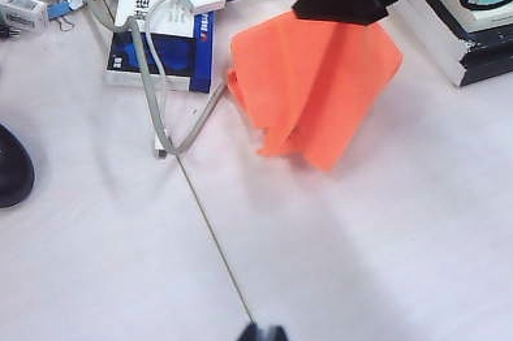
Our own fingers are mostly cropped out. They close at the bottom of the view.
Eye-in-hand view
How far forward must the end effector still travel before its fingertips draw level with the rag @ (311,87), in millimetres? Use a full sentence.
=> The remaining forward travel before the fingers are even with the rag @ (311,87) is 405 millimetres.
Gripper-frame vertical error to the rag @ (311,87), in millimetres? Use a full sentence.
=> The up/down offset of the rag @ (311,87) from the tool axis, in the tool frame, is 172 millimetres down.
